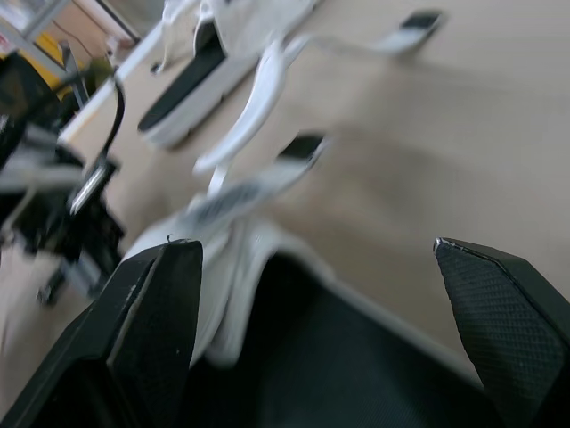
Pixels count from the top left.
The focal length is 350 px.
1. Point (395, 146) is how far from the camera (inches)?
7.6 in
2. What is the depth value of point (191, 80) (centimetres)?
33.5 cm
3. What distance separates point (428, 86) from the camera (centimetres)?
20.5 cm
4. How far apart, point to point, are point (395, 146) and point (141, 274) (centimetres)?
16.1 cm
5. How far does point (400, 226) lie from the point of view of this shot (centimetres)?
16.0 cm
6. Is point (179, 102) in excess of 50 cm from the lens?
no
